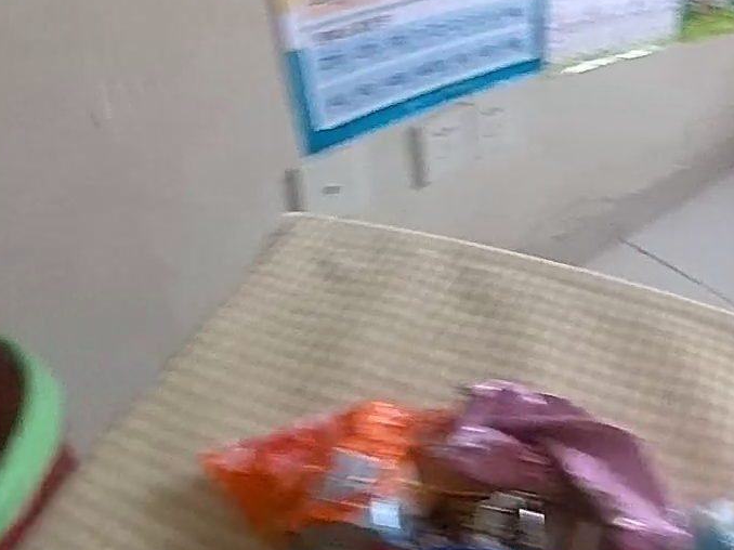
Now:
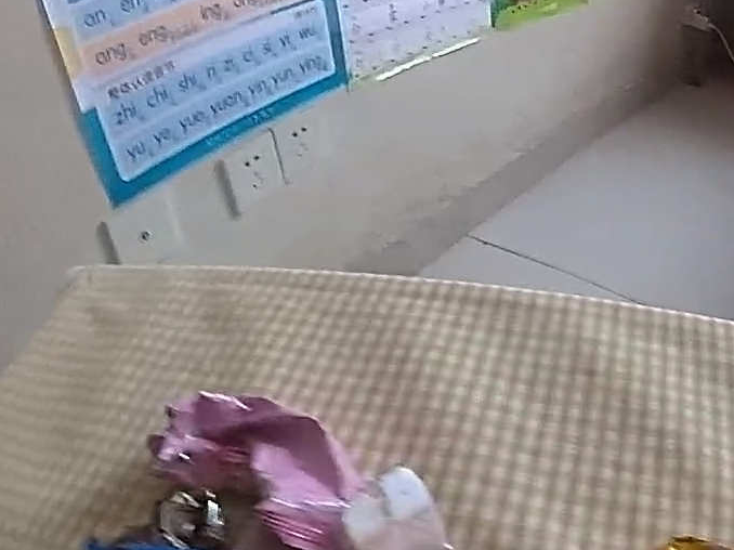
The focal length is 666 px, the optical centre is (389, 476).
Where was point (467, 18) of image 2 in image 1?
[654, 24]
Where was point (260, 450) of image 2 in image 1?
[572, 456]
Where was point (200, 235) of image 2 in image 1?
[385, 198]
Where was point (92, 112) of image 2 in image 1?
[298, 52]
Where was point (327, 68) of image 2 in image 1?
[525, 52]
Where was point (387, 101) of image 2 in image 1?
[573, 94]
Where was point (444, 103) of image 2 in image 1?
[623, 105]
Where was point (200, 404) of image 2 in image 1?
[501, 393]
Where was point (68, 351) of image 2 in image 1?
[296, 303]
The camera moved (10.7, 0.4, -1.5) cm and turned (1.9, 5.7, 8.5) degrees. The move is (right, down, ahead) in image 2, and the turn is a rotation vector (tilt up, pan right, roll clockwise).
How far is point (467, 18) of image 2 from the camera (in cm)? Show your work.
Same point in image 1: (654, 24)
Lens distortion: too large to triangulate
Depth ~ 92.3 cm
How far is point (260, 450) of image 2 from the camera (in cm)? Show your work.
Same point in image 1: (572, 456)
Lens distortion: small
Without the rotation = (572, 456) rotated by (-1.9, -5.7, -8.5) degrees = (499, 457)
Shift in x = 499 - 260 = 239 px
Pixels from centre = 499 - 389 = 110 px
Depth = (focal length * move right - pixels from centre * move ahead) / shift = (666 * 10.7 - 110 * (-1.5)) / 239 = (7126.2 - (-165)) / 239 = 7291.2 / 239 = 30.5 cm
